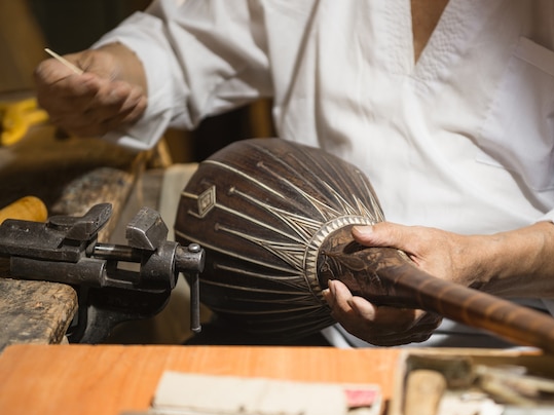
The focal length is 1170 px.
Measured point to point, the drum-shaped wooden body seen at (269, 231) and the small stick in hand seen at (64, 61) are 310 mm apart.
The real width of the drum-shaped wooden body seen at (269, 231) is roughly 190 mm.
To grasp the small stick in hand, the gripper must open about 5 mm.
